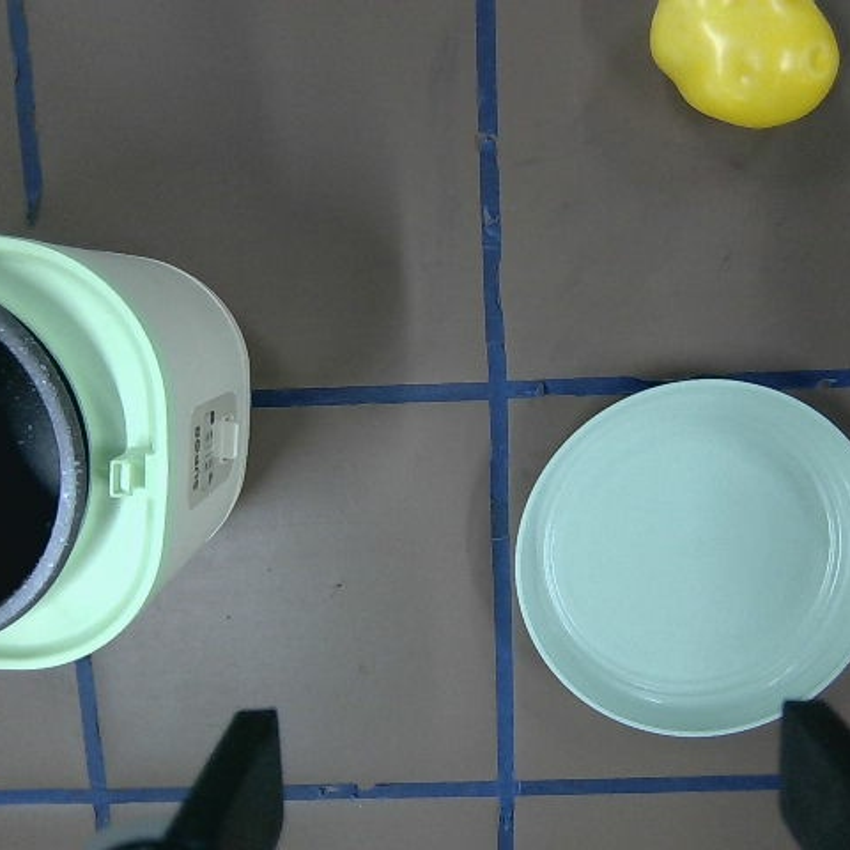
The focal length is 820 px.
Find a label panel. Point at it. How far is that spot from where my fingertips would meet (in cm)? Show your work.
Where the fingertips would meet: at (526, 727), depth ~ 16.0 cm
Label panel: at (216, 463), depth ~ 36.8 cm
Ahead = object depth - fingertip depth = 36.8 - 16.0 = 20.8 cm
Right of the fingertips ~ -12.5 cm
Down from the fingertips ~ -4.0 cm
Distance = sqrt(ahead**2 + right**2 + down**2) = sqrt(20.8**2 + (-12.5)**2 + (-4.0)**2) = 24.6 cm
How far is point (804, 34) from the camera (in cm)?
37.5
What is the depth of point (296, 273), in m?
0.44
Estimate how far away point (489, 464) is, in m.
0.46
